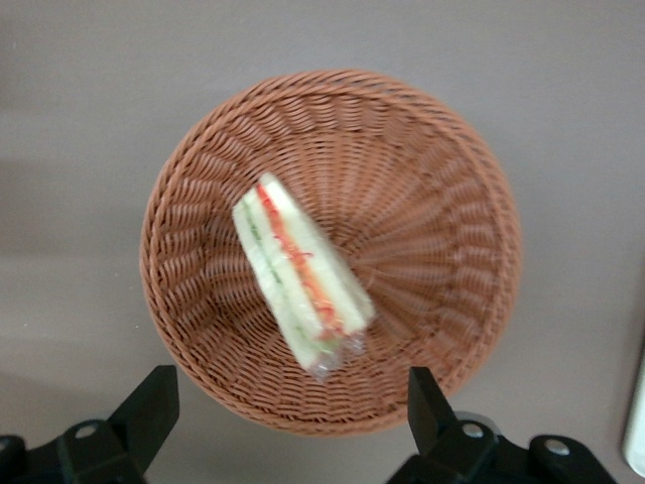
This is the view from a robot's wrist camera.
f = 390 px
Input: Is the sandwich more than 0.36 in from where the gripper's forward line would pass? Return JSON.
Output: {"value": true}
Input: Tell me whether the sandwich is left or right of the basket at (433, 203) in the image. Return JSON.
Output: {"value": "left"}
